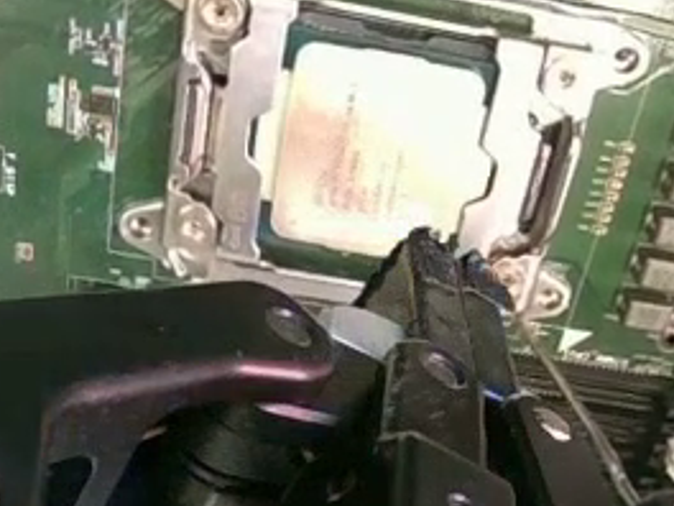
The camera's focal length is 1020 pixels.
**Question:** depth of the cpu cover at (585, 77)
**Answer:** 8.1 in

**Question:** How far from the camera would you say the spot at pixel (407, 463) is?
**Answer:** 3.7 in

**Question:** In three-dimensional space, how far apart are the spot at pixel (399, 154) and the cpu cover at (585, 77)?
**Answer:** 1.6 in

**Question:** Out of the spot at pixel (614, 19) and the spot at pixel (580, 497), which one is the farther away?
**Answer:** The spot at pixel (614, 19)

